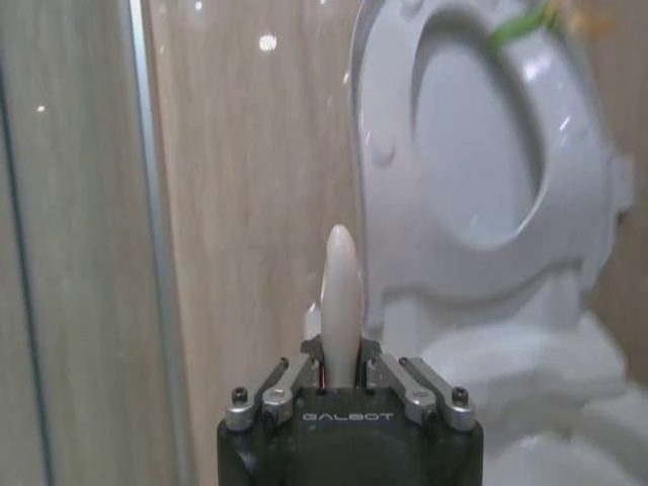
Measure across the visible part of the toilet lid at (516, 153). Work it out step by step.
Actual size ≈ 38.1 cm
Edges: (357, 165), (609, 147)
Size in pixels = √((609 − 357)² + (165 − 147)²) = 253 px
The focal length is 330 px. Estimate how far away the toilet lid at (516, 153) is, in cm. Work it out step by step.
Depth = focal length × actual size / size in pixels = 330 × 38.1 / 253 = 49.7 cm
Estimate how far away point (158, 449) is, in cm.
76.8
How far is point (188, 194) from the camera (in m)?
0.803
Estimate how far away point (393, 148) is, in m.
0.475
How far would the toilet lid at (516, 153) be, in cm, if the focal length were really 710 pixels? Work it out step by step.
Depth = focal length × actual size / size in pixels = 710 × 38.1 / 253 = 106.9 cm
